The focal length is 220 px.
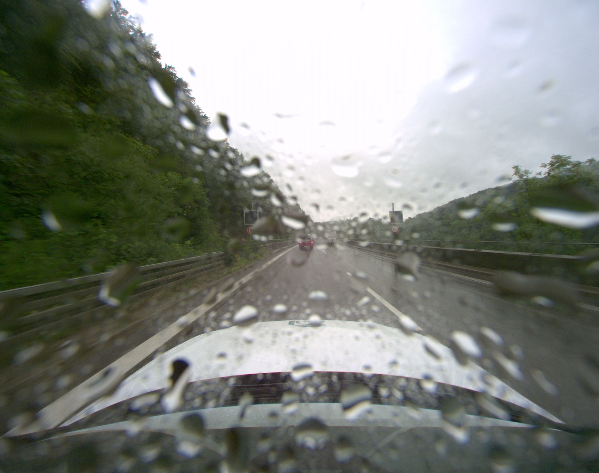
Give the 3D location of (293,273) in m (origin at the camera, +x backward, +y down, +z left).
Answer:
(-9.47, 1.58, 0.43)

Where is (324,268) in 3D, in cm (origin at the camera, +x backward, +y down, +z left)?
(-1070, 159, -101)

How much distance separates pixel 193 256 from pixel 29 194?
172 inches

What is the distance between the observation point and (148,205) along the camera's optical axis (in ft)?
28.7

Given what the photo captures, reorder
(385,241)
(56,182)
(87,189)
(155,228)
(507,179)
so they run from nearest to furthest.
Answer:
(56,182)
(87,189)
(155,228)
(507,179)
(385,241)

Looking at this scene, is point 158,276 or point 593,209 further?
point 593,209

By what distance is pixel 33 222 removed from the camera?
590 cm

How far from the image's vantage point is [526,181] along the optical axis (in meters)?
14.4

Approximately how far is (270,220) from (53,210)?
12633 millimetres

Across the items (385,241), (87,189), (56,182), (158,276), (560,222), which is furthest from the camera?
(385,241)

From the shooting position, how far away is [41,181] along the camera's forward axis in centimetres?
630

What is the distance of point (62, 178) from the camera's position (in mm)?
6894

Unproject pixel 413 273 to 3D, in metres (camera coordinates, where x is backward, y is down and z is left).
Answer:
(-18.51, 3.13, -9.04)

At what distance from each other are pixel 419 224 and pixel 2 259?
68.7 ft

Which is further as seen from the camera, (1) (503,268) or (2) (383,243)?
(2) (383,243)

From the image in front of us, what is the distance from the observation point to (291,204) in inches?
711

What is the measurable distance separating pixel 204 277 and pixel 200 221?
319 inches

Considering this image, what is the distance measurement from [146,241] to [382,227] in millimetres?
17095

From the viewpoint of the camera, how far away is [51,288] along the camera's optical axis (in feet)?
15.3

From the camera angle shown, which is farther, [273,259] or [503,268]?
[273,259]

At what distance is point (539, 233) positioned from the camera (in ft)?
47.0

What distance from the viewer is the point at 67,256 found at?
18.8 ft

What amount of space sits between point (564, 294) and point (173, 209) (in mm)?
14274
